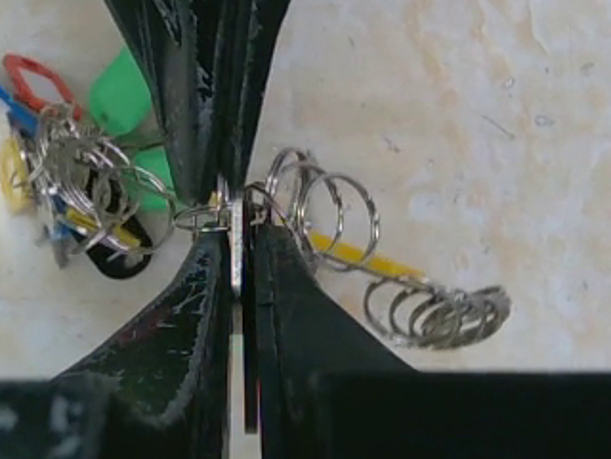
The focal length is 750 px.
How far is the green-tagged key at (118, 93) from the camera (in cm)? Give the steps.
Real size: about 2.2 cm
Opposite edges: (101, 75), (142, 117)
Apparent size = sqrt((142 - 101)^2 + (117 - 75)^2) = 59 px
Depth = focal length * real size / apparent size = 750 * 2.2 / 59 = 28.0 cm
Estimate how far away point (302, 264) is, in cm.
11.8
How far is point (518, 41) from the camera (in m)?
0.351
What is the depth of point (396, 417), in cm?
3.3
